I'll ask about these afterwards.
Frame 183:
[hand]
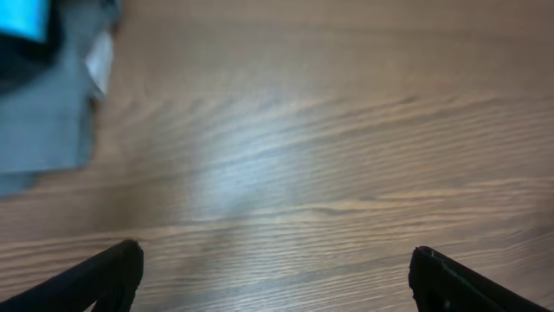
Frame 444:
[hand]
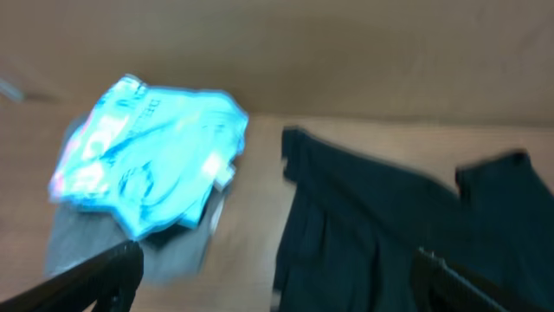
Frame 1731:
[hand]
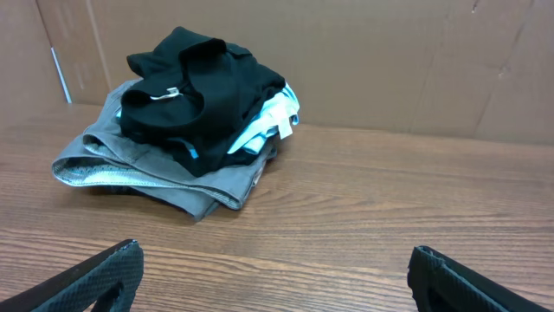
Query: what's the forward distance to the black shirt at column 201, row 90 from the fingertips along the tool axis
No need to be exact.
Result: 25 cm
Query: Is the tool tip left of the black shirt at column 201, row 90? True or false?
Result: false
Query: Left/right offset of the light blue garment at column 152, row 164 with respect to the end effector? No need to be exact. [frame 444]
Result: left by 16 cm
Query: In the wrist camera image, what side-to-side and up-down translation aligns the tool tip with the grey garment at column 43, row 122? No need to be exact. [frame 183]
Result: left by 16 cm, up by 1 cm
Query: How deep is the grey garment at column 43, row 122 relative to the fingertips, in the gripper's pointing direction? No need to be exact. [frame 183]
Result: 11 cm
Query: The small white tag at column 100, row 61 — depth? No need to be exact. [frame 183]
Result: 24 cm
